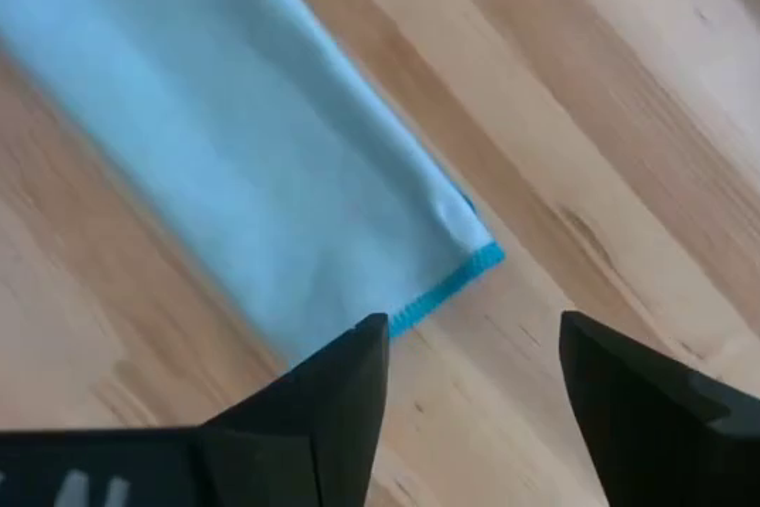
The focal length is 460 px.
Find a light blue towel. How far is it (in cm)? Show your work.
Pixel: (208, 84)
Endpoints: (151, 205), (333, 43)
Span in pixels = sqrt((333 - 151)**2 + (205 - 43)**2) = 244 px
True span ~ 9.2 cm
Depth = focal length * true span / span in pixels = 460 * 9.2 / 244 = 17.3 cm
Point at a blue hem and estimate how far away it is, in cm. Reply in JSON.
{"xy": [488, 254], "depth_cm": 17.5}
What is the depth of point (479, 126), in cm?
17.2
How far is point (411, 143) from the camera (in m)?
0.172
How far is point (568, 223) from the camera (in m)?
0.174
